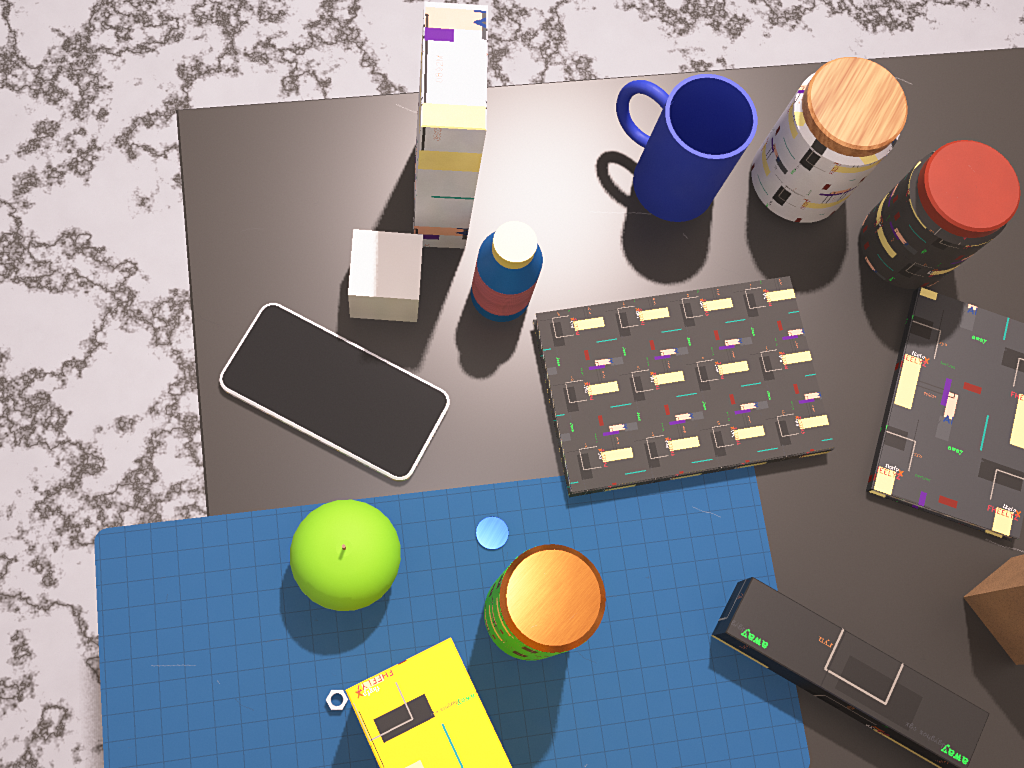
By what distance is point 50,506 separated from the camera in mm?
1702

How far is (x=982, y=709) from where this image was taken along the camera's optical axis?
2.647 feet

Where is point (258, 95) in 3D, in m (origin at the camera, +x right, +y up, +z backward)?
(-0.417, 0.474, -1.914)

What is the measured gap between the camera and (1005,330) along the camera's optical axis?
0.916 metres

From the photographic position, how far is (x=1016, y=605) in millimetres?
807

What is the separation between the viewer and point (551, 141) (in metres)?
0.931

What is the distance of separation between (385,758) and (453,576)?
25.2 centimetres

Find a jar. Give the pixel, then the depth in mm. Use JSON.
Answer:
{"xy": [940, 214], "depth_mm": 821}

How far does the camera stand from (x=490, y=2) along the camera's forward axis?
2.008 m

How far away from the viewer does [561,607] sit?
0.710m

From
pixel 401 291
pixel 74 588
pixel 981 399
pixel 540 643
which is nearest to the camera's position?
pixel 540 643

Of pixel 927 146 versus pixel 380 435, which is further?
pixel 927 146

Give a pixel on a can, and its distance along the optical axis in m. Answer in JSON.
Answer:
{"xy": [545, 603], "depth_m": 0.710}

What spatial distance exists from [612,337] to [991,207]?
283mm

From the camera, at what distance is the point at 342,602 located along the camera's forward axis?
766 mm

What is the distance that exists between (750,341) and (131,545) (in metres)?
0.475

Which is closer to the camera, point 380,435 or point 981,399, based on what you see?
point 380,435

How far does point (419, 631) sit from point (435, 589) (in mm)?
31

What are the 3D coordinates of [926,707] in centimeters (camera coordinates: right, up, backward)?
(28.6, -22.3, -80.2)
